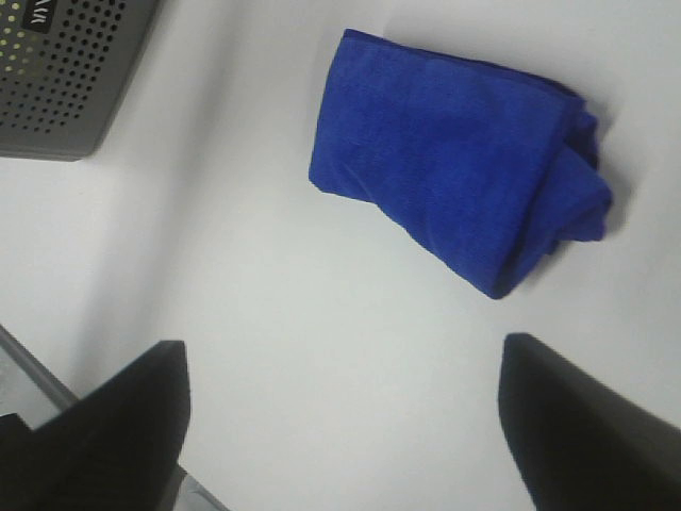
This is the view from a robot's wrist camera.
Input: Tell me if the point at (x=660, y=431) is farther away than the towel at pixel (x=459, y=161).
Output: No
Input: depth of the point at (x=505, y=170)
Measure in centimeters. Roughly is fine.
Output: Approximately 28 cm
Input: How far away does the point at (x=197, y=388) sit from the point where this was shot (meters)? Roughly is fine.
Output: Approximately 0.45 m
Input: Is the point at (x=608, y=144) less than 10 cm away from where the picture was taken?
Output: No
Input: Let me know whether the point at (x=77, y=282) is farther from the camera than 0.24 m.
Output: Yes
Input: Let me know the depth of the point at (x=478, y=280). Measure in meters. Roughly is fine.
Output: Approximately 0.29 m
